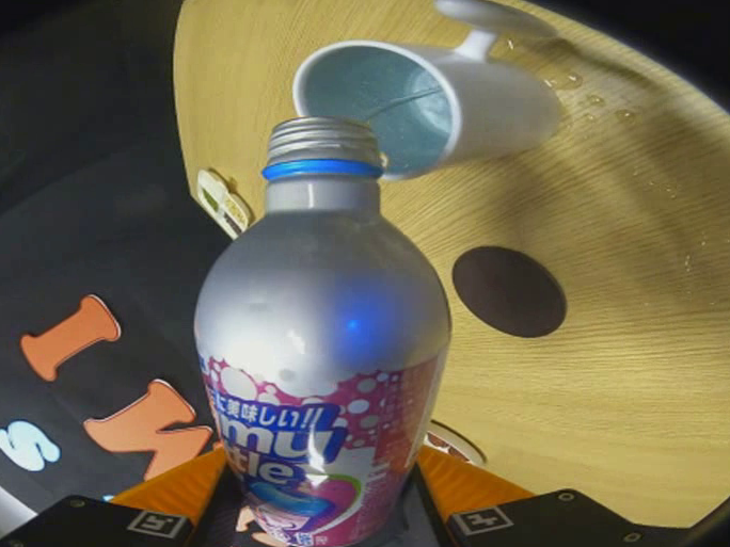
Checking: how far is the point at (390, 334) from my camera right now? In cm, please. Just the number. 7.1
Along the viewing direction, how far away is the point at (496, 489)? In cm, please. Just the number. 8.4
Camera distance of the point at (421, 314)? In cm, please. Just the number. 7.6
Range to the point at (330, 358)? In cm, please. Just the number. 6.6
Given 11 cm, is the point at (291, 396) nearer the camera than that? yes
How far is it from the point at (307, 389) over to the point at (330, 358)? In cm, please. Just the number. 0.9
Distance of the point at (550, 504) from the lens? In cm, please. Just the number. 6.4
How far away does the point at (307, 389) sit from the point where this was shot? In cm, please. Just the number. 6.6
